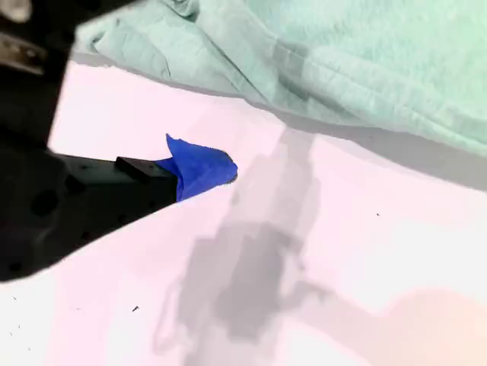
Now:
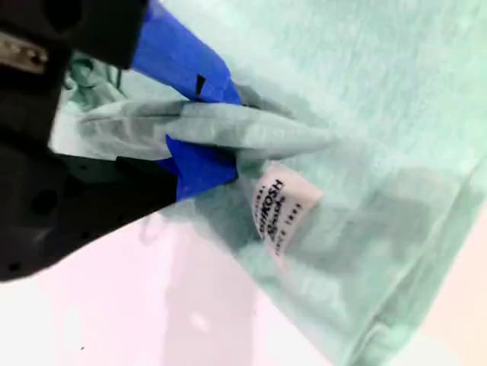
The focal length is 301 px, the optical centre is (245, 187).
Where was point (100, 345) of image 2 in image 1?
[126, 347]
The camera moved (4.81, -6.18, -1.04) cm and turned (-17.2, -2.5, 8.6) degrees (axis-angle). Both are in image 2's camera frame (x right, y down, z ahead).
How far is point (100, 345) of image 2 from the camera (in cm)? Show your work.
In image 1: (126, 347)
Lens distortion: small
Corrected for the turn = (126, 347) rotated by (17.2, 2.5, -8.6) degrees = (169, 256)
Disparity in y = 256 - 345 = -89 px
Pixels from centre = 256 - 187 = 69 px
Depth = (focal length * move down - pixels from centre * move ahead) / disparity = (301 * (-6.18) - 69 * (-1.04)) / (-89) = (-1860.18 - (-71.76)) / (-89) = -1788.42 / (-89) = 20.1 cm
